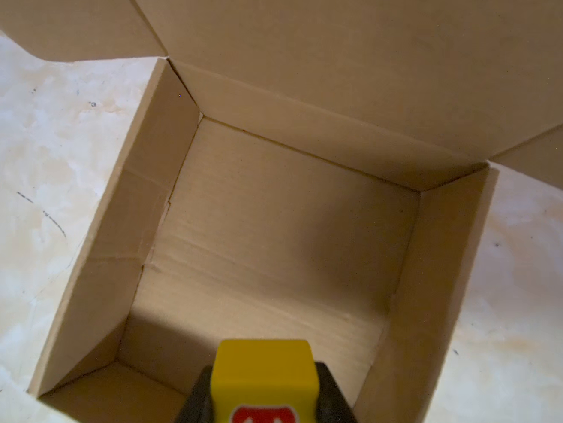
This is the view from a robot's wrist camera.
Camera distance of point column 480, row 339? 16.1 cm
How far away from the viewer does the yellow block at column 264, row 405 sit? 7.3 cm
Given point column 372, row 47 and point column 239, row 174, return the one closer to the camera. Point column 372, row 47
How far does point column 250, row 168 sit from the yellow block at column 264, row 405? 12.7 cm
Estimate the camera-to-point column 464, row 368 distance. 15.9 cm
